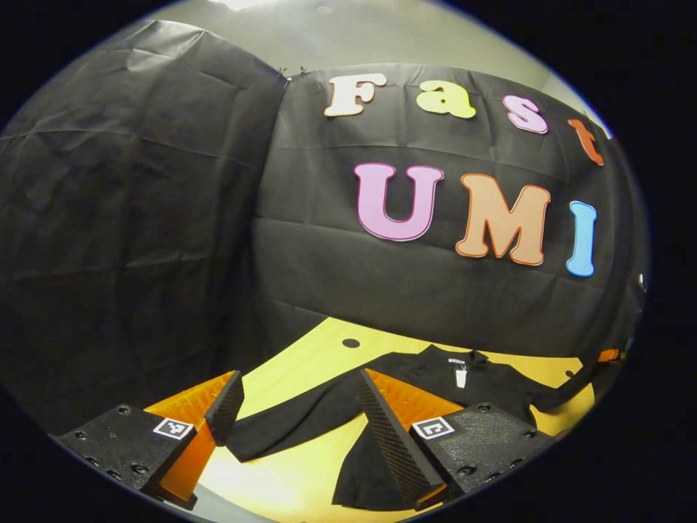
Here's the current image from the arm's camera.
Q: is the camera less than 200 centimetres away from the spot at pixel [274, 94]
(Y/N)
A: Y.
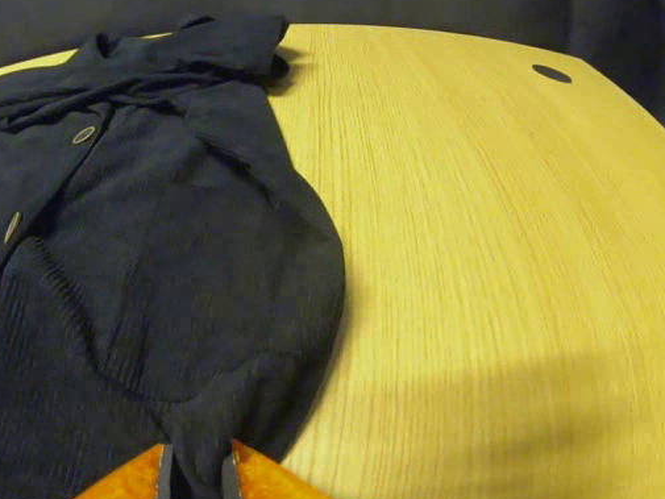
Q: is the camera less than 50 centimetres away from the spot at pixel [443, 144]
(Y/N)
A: Y.
